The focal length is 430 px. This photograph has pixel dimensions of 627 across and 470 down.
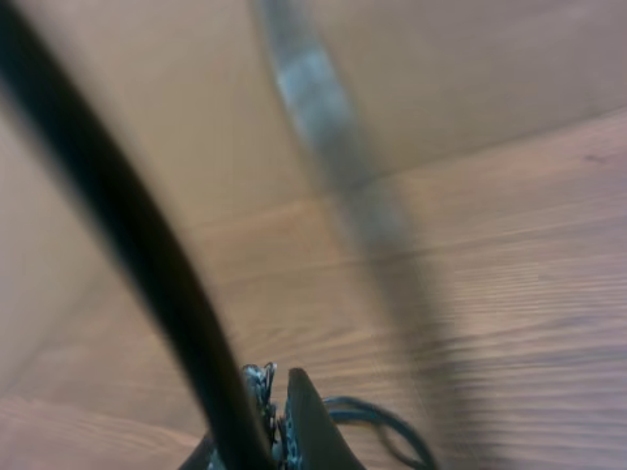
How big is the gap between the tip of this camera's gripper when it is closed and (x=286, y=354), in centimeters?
33.9

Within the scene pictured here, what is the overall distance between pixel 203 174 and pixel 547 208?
516 millimetres

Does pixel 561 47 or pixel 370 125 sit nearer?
pixel 561 47

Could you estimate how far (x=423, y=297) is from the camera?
38.6 cm

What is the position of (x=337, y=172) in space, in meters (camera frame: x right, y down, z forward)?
(0.034, -0.089, 0.614)

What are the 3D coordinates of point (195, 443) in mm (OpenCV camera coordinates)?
(-112, 198, 394)

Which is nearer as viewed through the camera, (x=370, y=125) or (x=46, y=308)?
(x=370, y=125)

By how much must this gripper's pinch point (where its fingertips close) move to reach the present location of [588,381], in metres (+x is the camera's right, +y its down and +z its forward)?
(0.172, 0.054, 0.171)

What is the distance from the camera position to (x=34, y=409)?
62.1 centimetres

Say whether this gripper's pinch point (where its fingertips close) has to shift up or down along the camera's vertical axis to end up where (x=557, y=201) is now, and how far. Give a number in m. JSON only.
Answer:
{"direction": "up", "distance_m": 0.064}

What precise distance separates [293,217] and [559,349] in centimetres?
41.8

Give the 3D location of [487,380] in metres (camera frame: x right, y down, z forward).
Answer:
(0.119, 0.100, 0.298)

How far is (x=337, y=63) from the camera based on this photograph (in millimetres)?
507

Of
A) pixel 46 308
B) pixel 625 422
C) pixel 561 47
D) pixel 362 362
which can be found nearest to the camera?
pixel 625 422

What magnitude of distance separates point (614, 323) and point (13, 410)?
2.668 feet

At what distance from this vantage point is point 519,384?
0.937 feet

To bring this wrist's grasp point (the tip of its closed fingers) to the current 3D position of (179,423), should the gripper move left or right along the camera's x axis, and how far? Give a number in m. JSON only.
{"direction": "left", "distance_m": 0.131}

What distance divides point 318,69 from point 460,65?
164 millimetres

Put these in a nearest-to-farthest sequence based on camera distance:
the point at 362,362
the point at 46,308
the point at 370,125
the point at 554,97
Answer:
1. the point at 362,362
2. the point at 554,97
3. the point at 370,125
4. the point at 46,308

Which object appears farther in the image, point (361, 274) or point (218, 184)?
point (218, 184)

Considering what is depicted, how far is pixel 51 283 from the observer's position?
795 mm

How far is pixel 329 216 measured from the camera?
58.9cm

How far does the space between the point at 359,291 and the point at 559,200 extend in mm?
198

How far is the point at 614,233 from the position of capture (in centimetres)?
33.5

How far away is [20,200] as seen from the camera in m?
0.771

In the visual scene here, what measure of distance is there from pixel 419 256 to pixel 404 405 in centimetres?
15.9

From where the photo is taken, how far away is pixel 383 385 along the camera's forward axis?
0.338 meters
